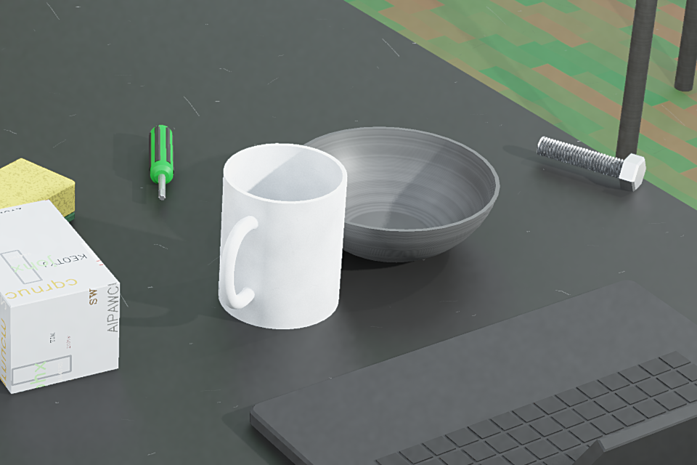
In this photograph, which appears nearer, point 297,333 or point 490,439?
point 490,439

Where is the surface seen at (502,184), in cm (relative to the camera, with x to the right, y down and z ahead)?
(12.4, -3.9, 197.1)

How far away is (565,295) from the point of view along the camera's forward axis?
1.83 metres

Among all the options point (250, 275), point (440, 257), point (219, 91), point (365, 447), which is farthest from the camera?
point (219, 91)

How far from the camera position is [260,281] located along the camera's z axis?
1746mm

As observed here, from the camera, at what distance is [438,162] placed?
1922 millimetres

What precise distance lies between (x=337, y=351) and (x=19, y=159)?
31.6 cm

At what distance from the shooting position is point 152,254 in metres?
1.84

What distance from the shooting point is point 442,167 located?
1.92 meters

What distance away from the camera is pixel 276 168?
1.79 m

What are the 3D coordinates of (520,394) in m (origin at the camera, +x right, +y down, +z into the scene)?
(0.118, 0.111, 1.689)

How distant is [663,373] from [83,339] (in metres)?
0.41

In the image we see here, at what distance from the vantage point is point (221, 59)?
2.13 m

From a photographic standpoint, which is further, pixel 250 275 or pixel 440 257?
pixel 440 257

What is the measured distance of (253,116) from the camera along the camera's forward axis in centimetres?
204.4

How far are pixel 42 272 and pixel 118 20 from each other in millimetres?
554

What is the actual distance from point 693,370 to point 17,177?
1.737 feet
